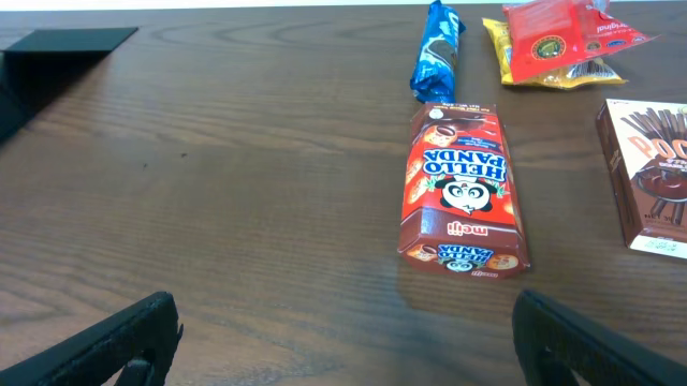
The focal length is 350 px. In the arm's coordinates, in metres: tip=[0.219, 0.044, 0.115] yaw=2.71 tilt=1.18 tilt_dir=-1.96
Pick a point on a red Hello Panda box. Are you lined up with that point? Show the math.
Red Hello Panda box: pixel (462, 193)
Where the gripper would land if lowered vertically: below the picture
Gap right in the picture: about 0.070 m
Gap up in the picture: about 0.115 m
Picture right, in the arm's axes = (cos(yaw), sin(yaw)) = (cos(2.71), sin(2.71)) = (-0.908, 0.418)
Picture up, in the arm's axes = (-sin(yaw), cos(yaw)) = (-0.418, -0.908)
Move = gap right * picture right + gap up * picture up = 0.070 * (-0.908, 0.418) + 0.115 * (-0.418, -0.908) = (-0.112, -0.075) m
Goal = tip + move = (0.219, 0.044) + (-0.112, -0.075) = (0.107, -0.031) m
Distance to move = sqrt((-0.112)^2 + (-0.075)^2) = 0.135 m
Lined up (within 0.02 m)? 0.135 >= 0.02, so no
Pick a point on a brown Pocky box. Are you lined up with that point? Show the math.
Brown Pocky box: pixel (649, 171)
Where the gripper would land if lowered vertically: below the picture
Gap right in the picture: about 0.209 m
Gap up in the picture: about 0.139 m
Picture right, in the arm's axes = (cos(yaw), sin(yaw)) = (cos(2.71), sin(2.71)) = (-0.908, 0.418)
Picture up, in the arm's axes = (-sin(yaw), cos(yaw)) = (-0.418, -0.908)
Move = gap right * picture right + gap up * picture up = 0.209 * (-0.908, 0.418) + 0.139 * (-0.418, -0.908) = (-0.248, -0.039) m
Goal = tip + move = (0.219, 0.044) + (-0.248, -0.039) = (-0.029, 0.005) m
Distance to move = sqrt((-0.248)^2 + (-0.039)^2) = 0.251 m
Lined up (within 0.02 m)? 0.251 >= 0.02, so no
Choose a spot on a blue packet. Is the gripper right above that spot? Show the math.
Blue packet: pixel (436, 64)
Where the gripper would land if lowered vertically: below the picture
Gap right in the picture: about 0.083 m
Gap up in the picture: about 0.283 m
Picture right, in the arm's axes = (cos(yaw), sin(yaw)) = (cos(2.71), sin(2.71)) = (-0.908, 0.418)
Picture up, in the arm's axes = (-sin(yaw), cos(yaw)) = (-0.418, -0.908)
Move = gap right * picture right + gap up * picture up = 0.083 * (-0.908, 0.418) + 0.283 * (-0.418, -0.908) = (-0.194, -0.222) m
Goal = tip + move = (0.219, 0.044) + (-0.194, -0.222) = (0.025, -0.178) m
Distance to move = sqrt((-0.194)^2 + (-0.222)^2) = 0.295 m
Lined up (within 0.02 m)? 0.295 >= 0.02, so no
